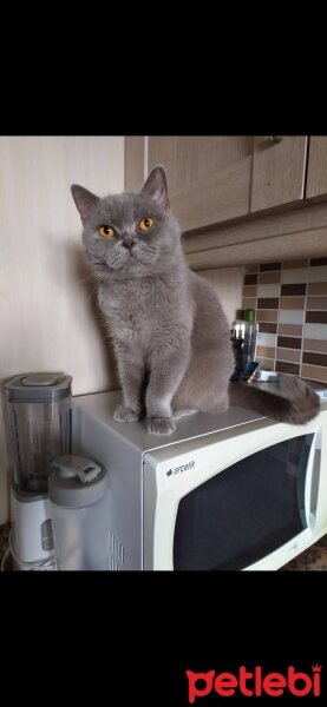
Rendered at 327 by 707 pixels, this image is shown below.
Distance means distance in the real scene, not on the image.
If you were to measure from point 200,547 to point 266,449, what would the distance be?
0.20 meters

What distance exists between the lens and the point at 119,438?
0.46 meters

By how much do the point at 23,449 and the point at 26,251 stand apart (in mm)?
449

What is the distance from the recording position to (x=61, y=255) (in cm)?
70

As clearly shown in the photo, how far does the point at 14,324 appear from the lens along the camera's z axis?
0.66m

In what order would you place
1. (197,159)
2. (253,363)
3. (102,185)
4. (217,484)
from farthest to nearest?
(253,363), (102,185), (197,159), (217,484)

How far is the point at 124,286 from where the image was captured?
505 mm

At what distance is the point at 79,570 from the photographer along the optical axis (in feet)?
1.70

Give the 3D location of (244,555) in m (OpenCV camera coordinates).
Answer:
(0.15, 0.38, 0.54)

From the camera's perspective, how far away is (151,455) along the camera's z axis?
398 mm

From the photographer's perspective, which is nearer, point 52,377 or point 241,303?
point 52,377

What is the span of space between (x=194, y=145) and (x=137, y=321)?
0.42 m

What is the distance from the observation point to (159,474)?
38 centimetres

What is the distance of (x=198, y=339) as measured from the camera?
0.61 meters

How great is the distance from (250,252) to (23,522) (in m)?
0.71

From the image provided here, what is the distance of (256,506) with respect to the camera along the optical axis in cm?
56

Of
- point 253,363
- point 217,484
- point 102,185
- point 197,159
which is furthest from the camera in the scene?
point 253,363

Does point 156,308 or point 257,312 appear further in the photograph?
point 257,312

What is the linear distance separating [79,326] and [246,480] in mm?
530

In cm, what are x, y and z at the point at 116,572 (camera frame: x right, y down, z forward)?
(-8, 36, 47)

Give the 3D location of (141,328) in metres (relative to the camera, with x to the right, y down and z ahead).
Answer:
(-0.04, -0.05, 0.52)

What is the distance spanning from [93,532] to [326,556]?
510mm

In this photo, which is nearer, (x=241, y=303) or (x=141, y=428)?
(x=141, y=428)
